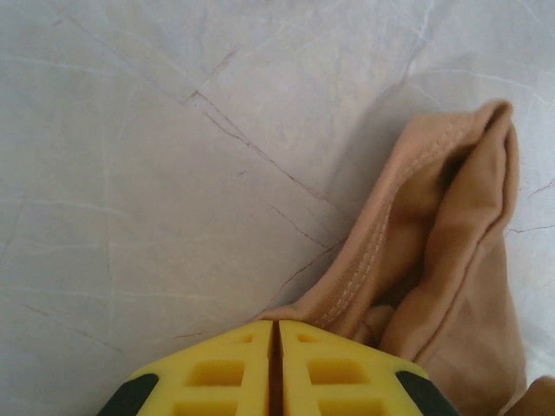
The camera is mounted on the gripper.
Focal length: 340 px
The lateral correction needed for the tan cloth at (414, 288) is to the right.
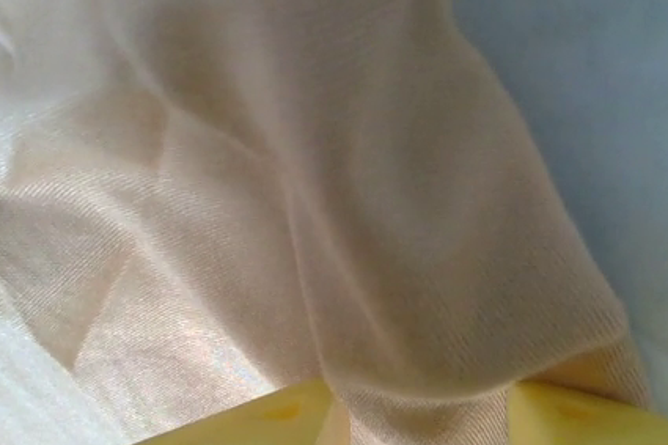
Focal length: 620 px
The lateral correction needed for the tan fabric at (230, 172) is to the left.
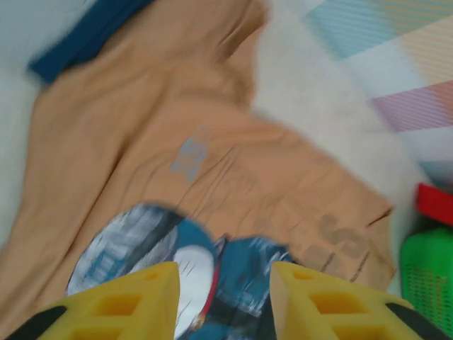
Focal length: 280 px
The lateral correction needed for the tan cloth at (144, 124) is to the left.
